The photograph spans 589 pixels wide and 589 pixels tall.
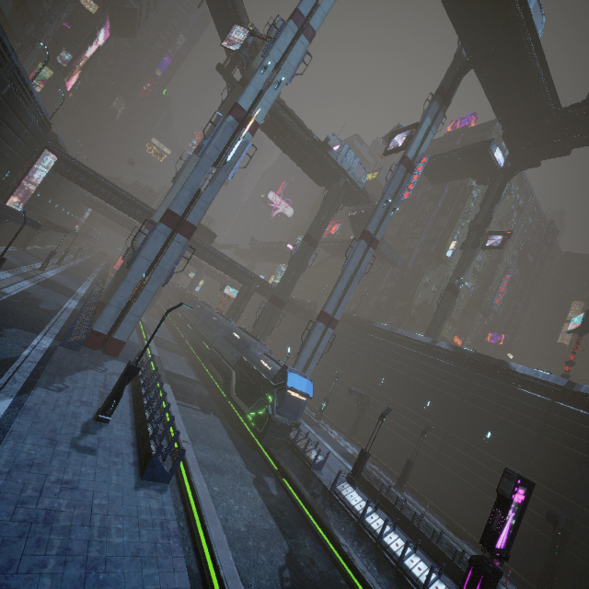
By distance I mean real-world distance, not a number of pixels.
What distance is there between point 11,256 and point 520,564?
52.4m

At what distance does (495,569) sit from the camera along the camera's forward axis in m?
12.1

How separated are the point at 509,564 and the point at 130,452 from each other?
26.5m

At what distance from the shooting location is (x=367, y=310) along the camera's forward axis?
2272 inches

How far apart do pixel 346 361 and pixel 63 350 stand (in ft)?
104

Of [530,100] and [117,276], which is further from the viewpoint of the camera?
[530,100]

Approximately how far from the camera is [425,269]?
52062mm

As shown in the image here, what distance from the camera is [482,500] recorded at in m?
23.0

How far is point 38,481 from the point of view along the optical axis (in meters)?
7.89

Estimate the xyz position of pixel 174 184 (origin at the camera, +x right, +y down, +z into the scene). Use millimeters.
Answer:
(-11922, -10917, 29234)

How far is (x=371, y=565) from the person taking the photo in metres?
13.2

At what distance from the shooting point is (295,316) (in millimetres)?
49438

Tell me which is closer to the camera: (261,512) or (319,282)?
(261,512)

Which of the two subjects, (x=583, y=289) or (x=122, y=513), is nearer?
(x=122, y=513)

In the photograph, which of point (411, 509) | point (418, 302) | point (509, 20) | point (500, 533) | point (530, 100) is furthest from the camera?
point (418, 302)

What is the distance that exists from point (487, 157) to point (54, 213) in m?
66.3

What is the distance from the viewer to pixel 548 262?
7938cm

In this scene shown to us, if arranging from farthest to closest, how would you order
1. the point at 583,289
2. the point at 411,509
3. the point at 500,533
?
the point at 583,289
the point at 411,509
the point at 500,533

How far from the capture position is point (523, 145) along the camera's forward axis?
36.1 metres

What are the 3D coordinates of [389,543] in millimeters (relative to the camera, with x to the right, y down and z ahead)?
(4447, 11623, 13750)

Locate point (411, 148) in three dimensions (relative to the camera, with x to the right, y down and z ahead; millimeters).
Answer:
(11990, -14906, 30094)

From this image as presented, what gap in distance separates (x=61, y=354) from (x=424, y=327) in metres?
53.0

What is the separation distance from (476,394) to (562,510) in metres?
9.06
